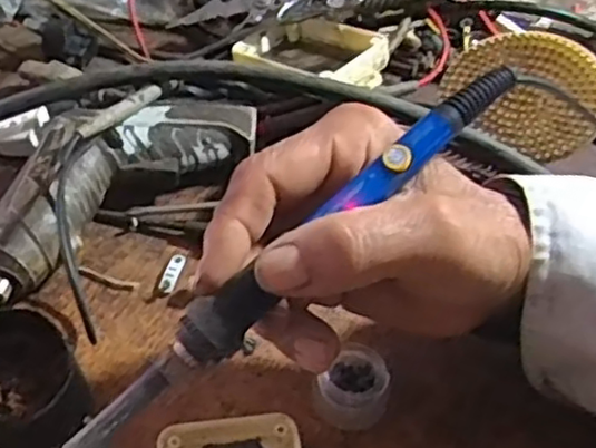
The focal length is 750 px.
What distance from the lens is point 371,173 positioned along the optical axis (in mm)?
261

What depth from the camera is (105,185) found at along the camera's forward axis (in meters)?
0.405

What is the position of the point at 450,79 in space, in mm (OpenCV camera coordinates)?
(93, -88, 470)

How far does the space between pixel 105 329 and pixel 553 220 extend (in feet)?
0.705

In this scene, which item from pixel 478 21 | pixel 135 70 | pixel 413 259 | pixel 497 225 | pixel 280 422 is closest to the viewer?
pixel 413 259

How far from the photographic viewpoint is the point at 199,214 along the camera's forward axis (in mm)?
412

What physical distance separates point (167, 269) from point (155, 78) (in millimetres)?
119

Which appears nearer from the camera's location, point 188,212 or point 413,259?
point 413,259

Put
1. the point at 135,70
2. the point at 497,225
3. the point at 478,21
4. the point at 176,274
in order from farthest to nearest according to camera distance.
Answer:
1. the point at 478,21
2. the point at 135,70
3. the point at 176,274
4. the point at 497,225

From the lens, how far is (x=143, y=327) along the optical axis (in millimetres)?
369

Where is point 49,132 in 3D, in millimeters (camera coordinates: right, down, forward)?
(-138, -51, 408)

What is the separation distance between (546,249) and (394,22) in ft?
0.905

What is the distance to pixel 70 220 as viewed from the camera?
379 mm

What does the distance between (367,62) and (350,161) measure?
20.7cm

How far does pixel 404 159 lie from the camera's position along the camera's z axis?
26.1 centimetres

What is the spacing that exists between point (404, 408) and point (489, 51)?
0.753 feet

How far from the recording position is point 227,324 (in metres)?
0.243

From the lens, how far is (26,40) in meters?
0.538

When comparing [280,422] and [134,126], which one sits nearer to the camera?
[280,422]

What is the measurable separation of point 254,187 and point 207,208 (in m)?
0.160

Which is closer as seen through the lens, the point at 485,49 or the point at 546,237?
the point at 546,237

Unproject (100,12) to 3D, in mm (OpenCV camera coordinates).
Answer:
(-147, -157, 554)

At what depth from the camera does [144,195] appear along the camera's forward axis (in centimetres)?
41.8
